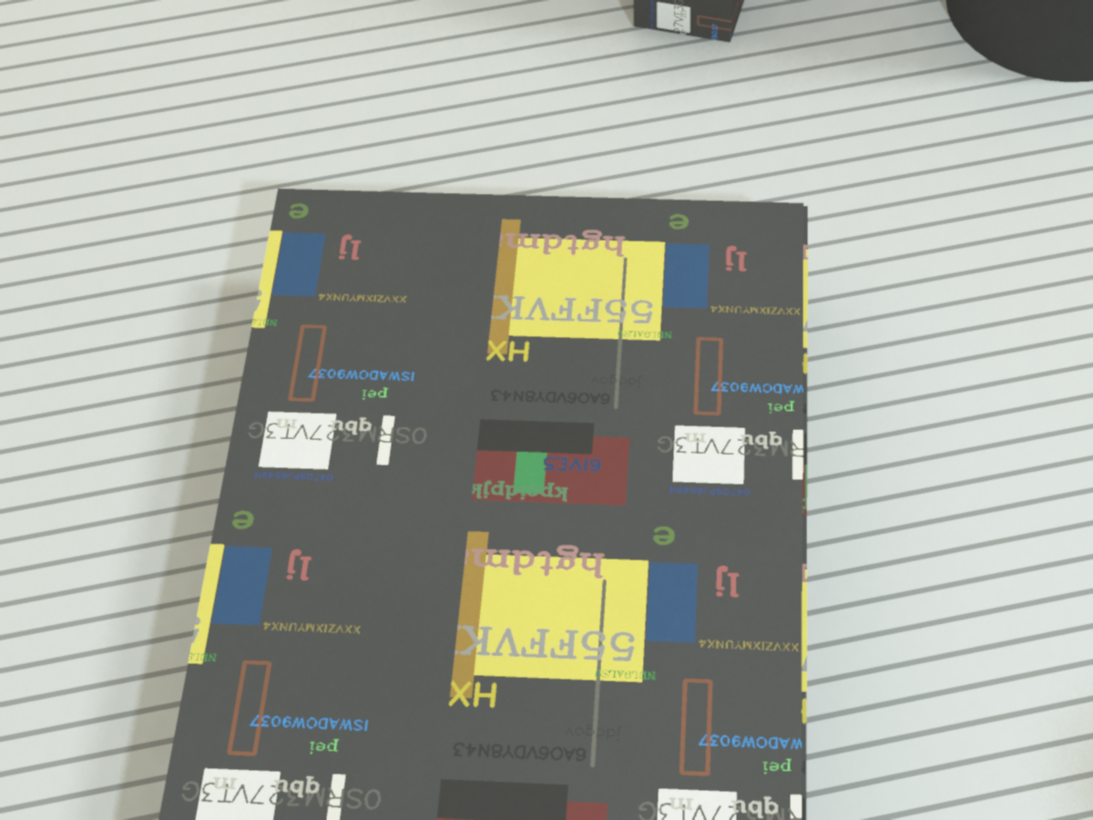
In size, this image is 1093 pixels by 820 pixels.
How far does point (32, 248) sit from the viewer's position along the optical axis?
58.2cm

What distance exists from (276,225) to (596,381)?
86mm

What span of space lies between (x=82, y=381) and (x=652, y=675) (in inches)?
6.59

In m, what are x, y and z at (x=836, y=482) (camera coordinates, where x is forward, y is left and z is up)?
(0.531, -0.064, -0.016)

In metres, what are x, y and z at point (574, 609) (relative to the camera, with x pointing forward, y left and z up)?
(0.475, -0.006, -0.040)

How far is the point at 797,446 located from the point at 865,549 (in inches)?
1.38

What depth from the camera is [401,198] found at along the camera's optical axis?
0.546 m

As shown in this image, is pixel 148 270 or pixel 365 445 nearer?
pixel 365 445

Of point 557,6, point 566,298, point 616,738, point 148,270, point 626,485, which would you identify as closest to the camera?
point 616,738

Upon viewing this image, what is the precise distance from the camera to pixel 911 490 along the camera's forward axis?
1.735 feet

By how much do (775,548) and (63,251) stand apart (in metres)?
0.202

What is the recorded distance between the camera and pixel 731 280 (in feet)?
1.731

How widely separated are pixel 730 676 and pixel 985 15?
0.218 meters

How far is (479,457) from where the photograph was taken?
0.500 m

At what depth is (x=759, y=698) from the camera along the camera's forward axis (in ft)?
1.514

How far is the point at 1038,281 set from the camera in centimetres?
56.5

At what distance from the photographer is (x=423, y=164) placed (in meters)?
0.596

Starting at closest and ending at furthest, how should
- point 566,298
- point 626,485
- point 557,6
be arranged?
point 626,485, point 566,298, point 557,6

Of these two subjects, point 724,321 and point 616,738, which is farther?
point 724,321

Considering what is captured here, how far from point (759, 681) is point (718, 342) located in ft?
0.281

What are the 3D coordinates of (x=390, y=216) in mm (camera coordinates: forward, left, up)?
(543, 35, 44)

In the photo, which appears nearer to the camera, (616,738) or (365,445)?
(616,738)

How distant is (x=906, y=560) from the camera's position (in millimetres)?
517
